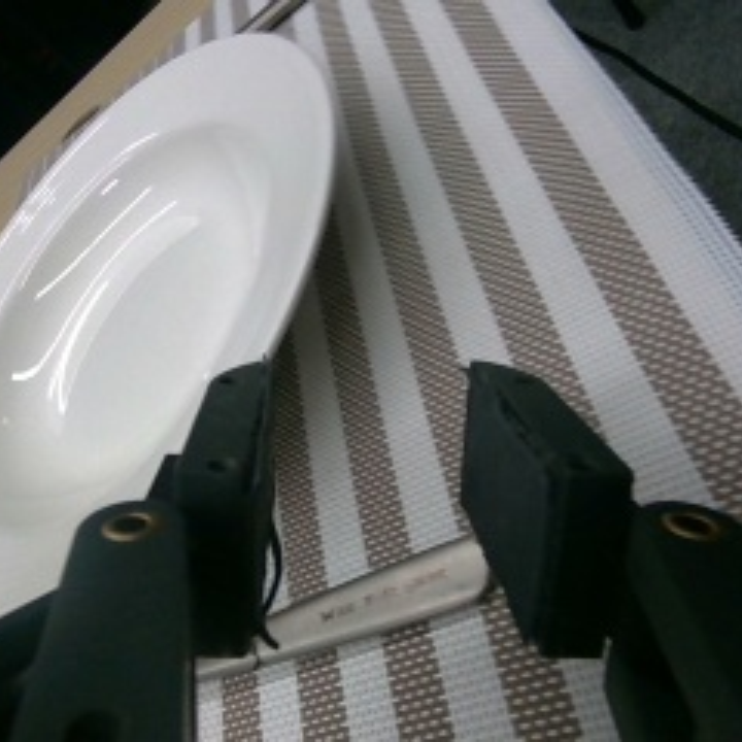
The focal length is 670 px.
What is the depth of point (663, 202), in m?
0.145
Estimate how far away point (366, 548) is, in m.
0.152
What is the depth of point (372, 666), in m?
0.138
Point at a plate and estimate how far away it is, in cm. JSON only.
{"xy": [122, 310], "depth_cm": 26.9}
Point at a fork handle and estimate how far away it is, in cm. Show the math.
Pixel: (384, 595)
Edges: (330, 591), (350, 643)
Size in pixels = √((350 − 330)² + (643 − 591)²) = 56 px
Physical size ≈ 1.1 cm
Distance from the camera = focal length × physical size / size in pixels = 670 × 1.1 / 56 = 13.2 cm
